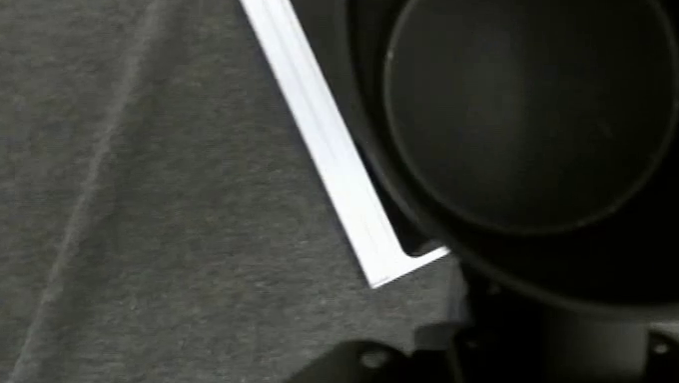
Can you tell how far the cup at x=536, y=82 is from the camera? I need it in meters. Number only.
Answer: 0.16
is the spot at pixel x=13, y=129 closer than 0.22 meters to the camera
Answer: No
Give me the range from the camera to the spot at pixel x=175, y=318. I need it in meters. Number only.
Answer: 0.34
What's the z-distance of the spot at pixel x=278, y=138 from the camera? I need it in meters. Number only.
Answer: 0.35
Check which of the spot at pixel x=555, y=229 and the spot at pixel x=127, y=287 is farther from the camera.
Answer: spot at pixel x=127, y=287
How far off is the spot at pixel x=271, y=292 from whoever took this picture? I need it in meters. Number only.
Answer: 0.34
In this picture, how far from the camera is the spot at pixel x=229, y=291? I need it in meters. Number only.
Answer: 0.34
